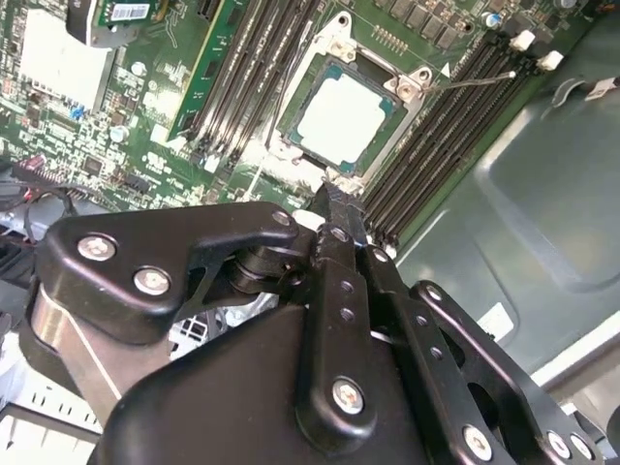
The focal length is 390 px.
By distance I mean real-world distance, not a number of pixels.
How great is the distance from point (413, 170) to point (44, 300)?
0.734 ft

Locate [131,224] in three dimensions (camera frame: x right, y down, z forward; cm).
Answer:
(-3.6, -0.1, 7.9)

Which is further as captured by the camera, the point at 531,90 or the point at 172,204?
the point at 172,204

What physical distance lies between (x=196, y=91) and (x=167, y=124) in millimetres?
46

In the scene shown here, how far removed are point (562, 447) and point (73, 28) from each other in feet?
0.709

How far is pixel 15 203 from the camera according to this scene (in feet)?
0.870

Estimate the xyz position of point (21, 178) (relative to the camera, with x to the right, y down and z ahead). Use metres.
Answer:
(-0.201, -0.036, 0.267)

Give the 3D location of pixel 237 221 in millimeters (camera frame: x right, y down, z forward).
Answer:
(-18, -2, 101)

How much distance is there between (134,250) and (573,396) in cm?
15.6

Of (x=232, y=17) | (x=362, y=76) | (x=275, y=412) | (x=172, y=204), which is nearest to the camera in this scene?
(x=275, y=412)

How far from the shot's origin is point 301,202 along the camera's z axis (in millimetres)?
271

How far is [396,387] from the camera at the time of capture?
7.8 cm

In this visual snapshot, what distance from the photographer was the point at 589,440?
0.087m

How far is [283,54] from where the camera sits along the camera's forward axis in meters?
0.221

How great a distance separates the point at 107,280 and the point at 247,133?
195 millimetres

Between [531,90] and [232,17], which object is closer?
[232,17]

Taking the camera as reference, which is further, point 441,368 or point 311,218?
point 311,218

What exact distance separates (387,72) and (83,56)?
0.175 m

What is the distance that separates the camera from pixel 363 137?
23.6cm

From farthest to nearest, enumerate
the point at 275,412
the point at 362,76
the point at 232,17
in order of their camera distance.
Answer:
the point at 362,76 > the point at 232,17 > the point at 275,412

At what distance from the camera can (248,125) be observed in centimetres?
24.1

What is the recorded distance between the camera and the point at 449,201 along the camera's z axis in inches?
10.22

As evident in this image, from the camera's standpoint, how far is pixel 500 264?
7.54 inches
